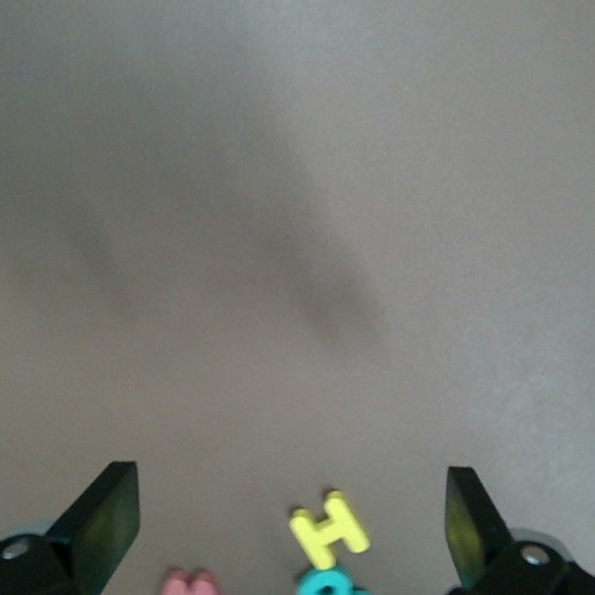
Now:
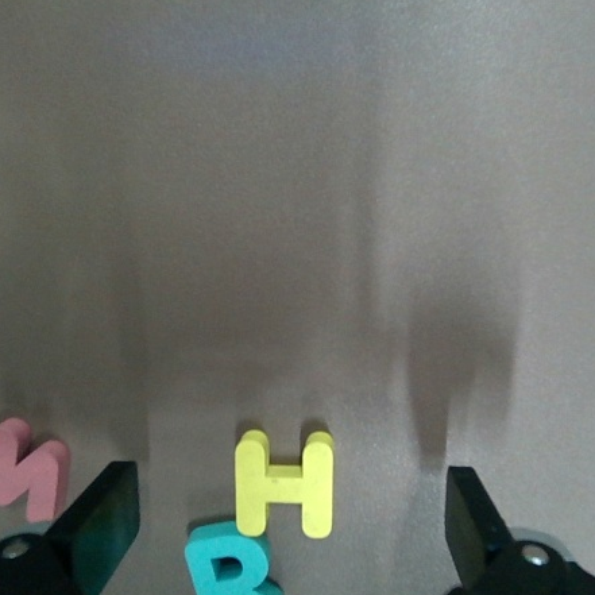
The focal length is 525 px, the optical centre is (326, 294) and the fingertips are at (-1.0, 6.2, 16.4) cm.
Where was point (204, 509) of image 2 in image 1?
[296, 565]
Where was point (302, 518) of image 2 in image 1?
[348, 545]
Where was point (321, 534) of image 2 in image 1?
[363, 548]
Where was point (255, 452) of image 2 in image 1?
[303, 522]
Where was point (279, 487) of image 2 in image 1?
[326, 534]
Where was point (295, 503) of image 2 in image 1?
[339, 539]
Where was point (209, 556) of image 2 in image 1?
[313, 591]
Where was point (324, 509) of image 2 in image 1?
[357, 534]
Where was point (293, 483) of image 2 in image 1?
[332, 528]
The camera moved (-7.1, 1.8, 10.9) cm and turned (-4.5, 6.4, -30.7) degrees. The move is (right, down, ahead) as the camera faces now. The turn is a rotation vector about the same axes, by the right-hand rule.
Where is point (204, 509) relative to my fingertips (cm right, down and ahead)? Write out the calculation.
Match in image 1: (296, 565)
Lens distortion: small
With the camera's turn undone = (296, 565) rotated by (4.5, -6.4, 30.7) degrees = (118, 455)
Shift in x = 118 - 204 = -86 px
Pixels from centre = 118 - 326 = -208 px
Depth = (focal length * move right - pixels from centre * move ahead) / shift = (525 * (-7.1) - (-208) * 10.9) / (-86) = (-3727.5 - (-2267.2)) / (-86) = -1460.3 / (-86) = 17.0 cm
Right of the camera = (x - centre x) * depth / focal length = (204 - 326) * 17.0 / 525 = -4.0 cm
Down from the camera = (y - centre y) * depth / focal length = (509 - 294) * 17.0 / 525 = 7.0 cm
Offset = (right, down, depth) - fingertips = (-4.0, 7.0, 17.0) - (-1.0, 6.2, 16.4) = (-3.0, 0.8, 0.6) cm
Between the fingers? maybe
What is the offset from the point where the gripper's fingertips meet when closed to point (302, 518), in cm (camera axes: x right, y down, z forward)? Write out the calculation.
Match in image 1: (348, 545)
Lens distortion: small
With the camera's turn undone = (348, 545) rotated by (4.5, -6.4, 30.7) degrees = (174, 463)
Shift in x = 174 - 302 = -128 px
Pixels from centre = 174 - 326 = -152 px
Depth = (focal length * move right - pixels from centre * move ahead) / shift = (525 * (-7.1) - (-152) * 10.9) / (-128) = (-3727.5 - (-1656.8)) / (-128) = -2070.7 / (-128) = 16.2 cm
Right of the camera = (x - centre x) * depth / focal length = (302 - 326) * 16.2 / 525 = -0.7 cm
Down from the camera = (y - centre y) * depth / focal length = (518 - 294) * 16.2 / 525 = 6.9 cm
Offset = (right, down, depth) - fingertips = (-0.7, 6.9, 16.2) - (-1.0, 6.2, 16.4) = (0.3, 0.7, -0.2) cm
Between the fingers? yes
